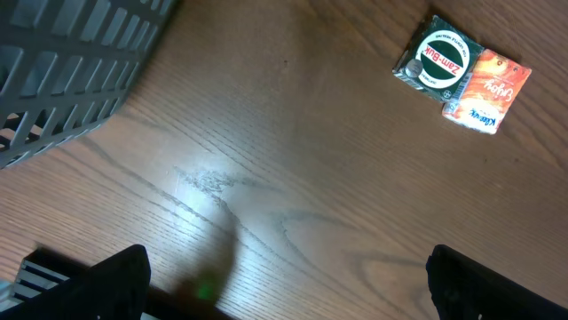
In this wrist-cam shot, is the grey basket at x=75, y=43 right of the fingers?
no
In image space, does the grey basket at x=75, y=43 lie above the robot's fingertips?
Yes.
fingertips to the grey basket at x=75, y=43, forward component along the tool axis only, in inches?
4 in in the pointing direction.
